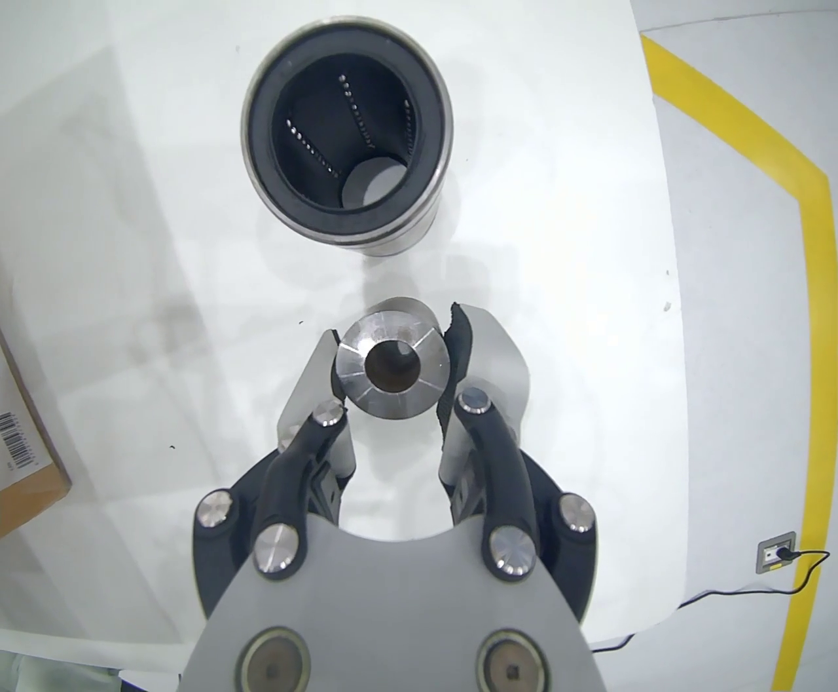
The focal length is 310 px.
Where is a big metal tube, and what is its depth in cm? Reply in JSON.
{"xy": [347, 132], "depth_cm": 10.6}
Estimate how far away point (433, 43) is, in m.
0.124
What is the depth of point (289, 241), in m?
0.145
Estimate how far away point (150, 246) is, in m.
0.149
